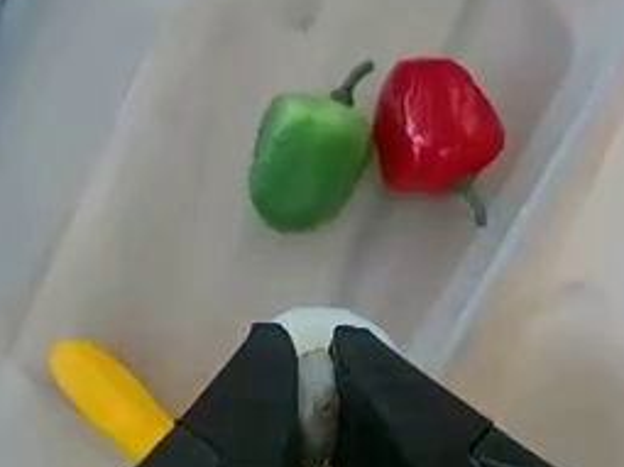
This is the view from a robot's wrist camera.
Which side of the frame should the arm head for if it wants to avoid the red pepper at 434,123: left or right?
left
If this shot were displayed mirrored, like a selfie preview, is the green pepper at 304,172 on the left or right of the red pepper at 434,123?
right
